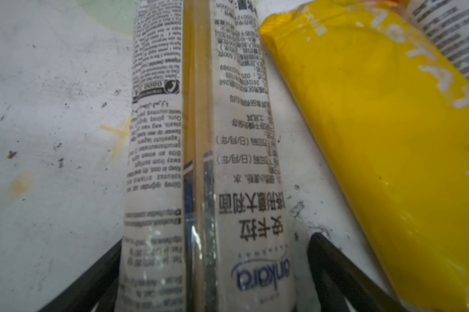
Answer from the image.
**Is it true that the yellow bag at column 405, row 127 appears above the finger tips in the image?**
Yes

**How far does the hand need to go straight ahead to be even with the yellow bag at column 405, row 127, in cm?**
Approx. 1.5 cm

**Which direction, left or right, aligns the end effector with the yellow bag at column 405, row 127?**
Right

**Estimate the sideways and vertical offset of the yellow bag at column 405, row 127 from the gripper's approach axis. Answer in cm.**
8.2 cm right, 5.4 cm up

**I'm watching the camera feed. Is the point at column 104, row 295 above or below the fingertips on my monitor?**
Below

